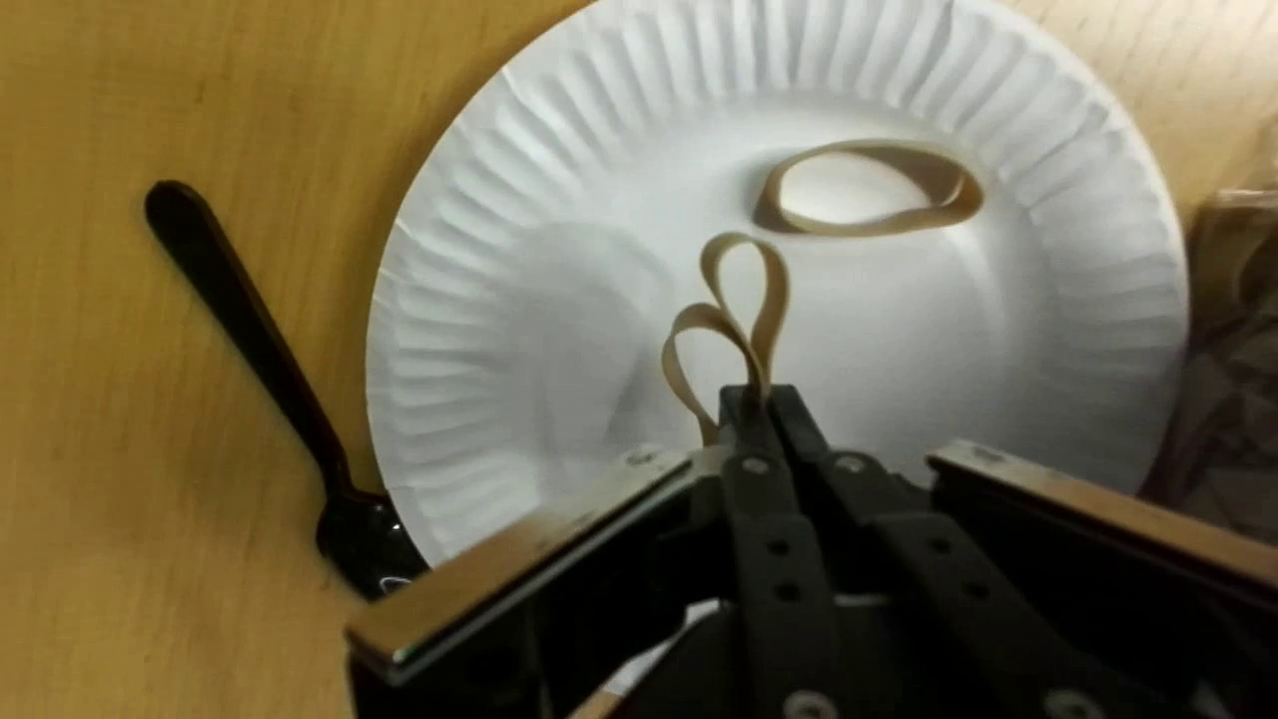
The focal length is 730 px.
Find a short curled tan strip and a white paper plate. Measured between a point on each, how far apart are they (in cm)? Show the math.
Short curled tan strip: pixel (943, 178), depth ≈ 19.6 cm
White paper plate: pixel (986, 331), depth ≈ 21.3 cm
Difference across the image ≈ 4.5 cm
Depth difference = 21.3 − 19.6 = 1.7 cm
Straight-line distance = √(difference across the image² + depth difference²) = √(4.5² + 1.7²) = 4.8 cm
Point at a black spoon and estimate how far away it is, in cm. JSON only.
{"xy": [361, 537], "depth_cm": 22.8}
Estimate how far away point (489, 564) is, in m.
0.097
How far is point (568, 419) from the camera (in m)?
0.223
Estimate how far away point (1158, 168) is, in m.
0.199
